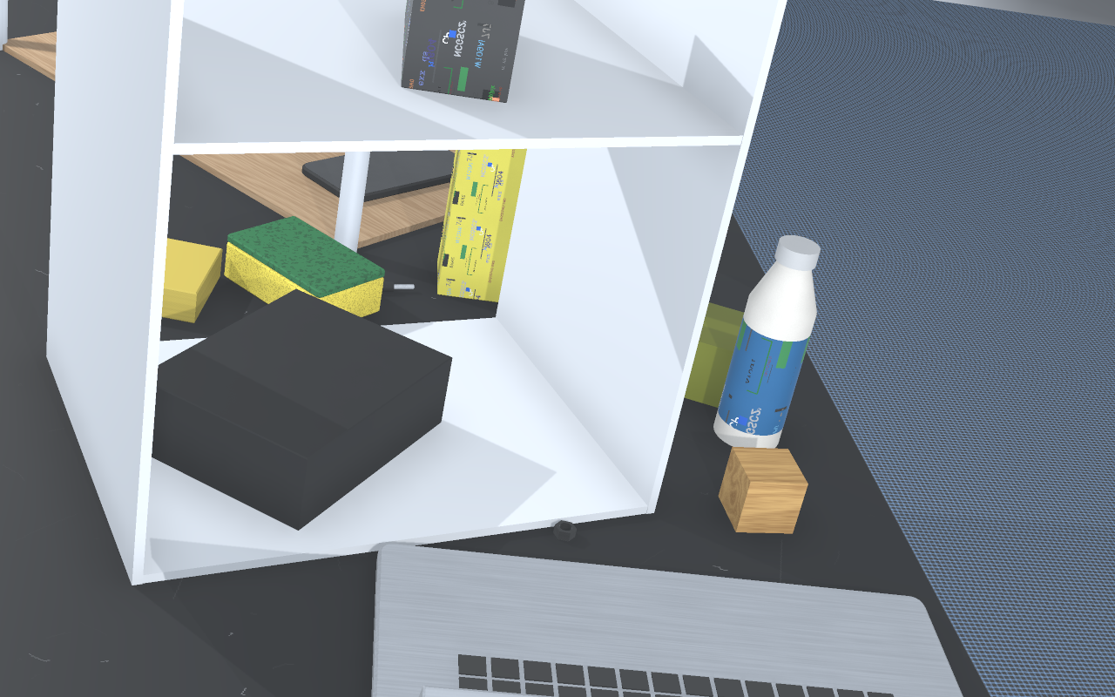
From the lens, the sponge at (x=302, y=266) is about 124.4 cm away.
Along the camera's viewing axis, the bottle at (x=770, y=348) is 115.9 cm out.
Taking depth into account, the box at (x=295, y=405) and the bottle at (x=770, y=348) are 34.8 cm apart.
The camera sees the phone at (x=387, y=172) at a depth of 148.4 cm.
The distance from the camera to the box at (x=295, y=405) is 103.0 cm.
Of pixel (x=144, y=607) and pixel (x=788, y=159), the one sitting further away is pixel (x=788, y=159).
